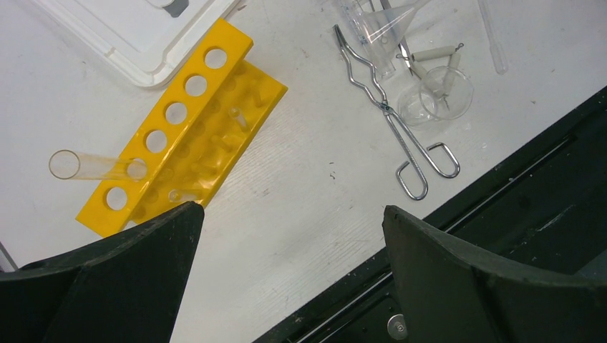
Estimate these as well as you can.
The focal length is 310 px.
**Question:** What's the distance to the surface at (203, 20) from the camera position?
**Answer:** 0.376 m

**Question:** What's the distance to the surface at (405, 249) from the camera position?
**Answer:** 0.116 m

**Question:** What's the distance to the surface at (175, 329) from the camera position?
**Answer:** 0.364 m

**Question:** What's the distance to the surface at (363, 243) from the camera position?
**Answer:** 0.380 m

